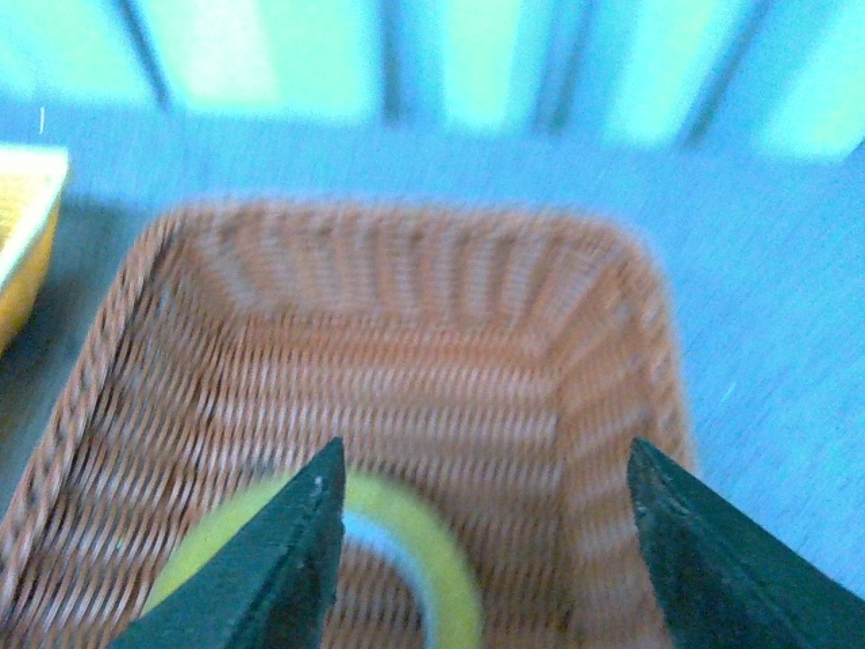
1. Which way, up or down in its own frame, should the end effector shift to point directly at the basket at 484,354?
Down.
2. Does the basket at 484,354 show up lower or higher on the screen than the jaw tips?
Higher.
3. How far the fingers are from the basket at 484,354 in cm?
About 18.0 centimeters.
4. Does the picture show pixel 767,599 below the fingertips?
Yes.
